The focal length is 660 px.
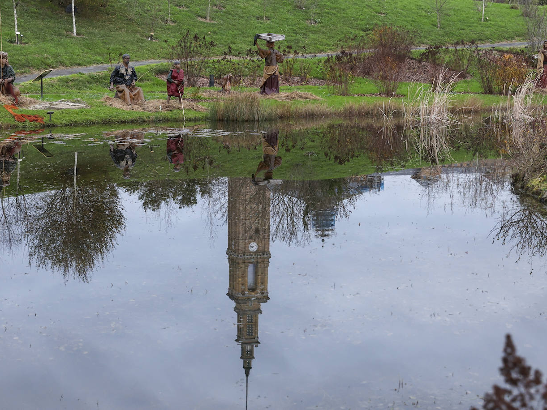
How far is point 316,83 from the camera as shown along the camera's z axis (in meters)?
35.3

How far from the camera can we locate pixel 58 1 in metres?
43.9

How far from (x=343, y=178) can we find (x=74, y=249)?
6.60m

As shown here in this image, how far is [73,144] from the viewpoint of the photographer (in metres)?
17.3

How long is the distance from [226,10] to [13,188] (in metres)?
41.8

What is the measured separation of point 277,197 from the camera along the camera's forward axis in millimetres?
11549

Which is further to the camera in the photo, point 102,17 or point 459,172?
point 102,17

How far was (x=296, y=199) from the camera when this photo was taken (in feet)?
37.9

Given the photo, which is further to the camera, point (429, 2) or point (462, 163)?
point (429, 2)

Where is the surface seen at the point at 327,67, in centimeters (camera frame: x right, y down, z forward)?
(286, -732, 3530)

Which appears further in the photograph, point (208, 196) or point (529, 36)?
point (529, 36)

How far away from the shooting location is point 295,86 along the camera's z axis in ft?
103

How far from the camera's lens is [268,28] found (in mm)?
48562

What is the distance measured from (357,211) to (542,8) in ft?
191

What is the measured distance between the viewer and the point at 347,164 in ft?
50.2

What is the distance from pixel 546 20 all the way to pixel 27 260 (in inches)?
1952

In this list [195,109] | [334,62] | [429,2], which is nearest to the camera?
[195,109]

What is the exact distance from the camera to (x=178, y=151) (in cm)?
1665

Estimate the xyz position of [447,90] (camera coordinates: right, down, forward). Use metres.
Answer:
(5.51, -3.63, 21.07)

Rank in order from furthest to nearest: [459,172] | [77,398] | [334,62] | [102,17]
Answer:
[102,17] > [334,62] > [459,172] > [77,398]

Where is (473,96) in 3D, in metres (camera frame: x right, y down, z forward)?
(8.86, -4.81, 29.38)

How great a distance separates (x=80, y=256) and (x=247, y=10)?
4609cm

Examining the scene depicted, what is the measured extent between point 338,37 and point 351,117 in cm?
2506
